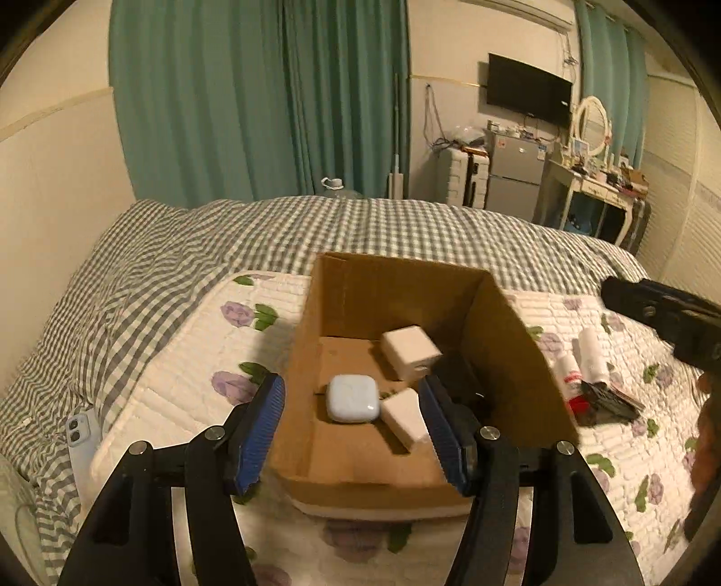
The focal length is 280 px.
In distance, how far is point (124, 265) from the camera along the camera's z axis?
1.363 feet

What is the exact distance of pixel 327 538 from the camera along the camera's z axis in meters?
0.157

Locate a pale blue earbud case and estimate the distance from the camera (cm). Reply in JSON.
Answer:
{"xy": [352, 398], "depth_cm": 24.4}

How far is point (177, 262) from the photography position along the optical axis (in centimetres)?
38.4

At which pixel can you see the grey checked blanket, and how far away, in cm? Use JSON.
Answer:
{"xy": [315, 230], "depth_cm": 47.0}

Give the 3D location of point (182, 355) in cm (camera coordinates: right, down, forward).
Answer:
(-16.3, 4.6, 23.3)

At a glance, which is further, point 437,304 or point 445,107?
point 445,107

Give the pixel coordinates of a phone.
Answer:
(78, 430)

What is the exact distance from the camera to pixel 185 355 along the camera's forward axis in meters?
0.237

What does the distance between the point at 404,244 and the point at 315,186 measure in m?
1.995

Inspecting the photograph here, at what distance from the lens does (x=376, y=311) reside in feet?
1.017

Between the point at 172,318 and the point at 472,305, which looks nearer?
the point at 172,318

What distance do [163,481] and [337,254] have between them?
248mm

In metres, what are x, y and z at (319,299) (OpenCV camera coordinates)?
(-0.031, -0.010, 0.286)

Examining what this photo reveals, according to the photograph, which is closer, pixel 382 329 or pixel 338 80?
pixel 382 329

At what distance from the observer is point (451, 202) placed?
1.641 m

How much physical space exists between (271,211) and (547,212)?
214.8 cm

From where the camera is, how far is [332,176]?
2.098 meters

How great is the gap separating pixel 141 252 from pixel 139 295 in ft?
0.954

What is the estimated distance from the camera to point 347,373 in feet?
0.957

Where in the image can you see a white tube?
[592,355]

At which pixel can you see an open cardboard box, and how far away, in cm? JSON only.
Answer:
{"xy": [504, 342], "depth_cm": 23.0}
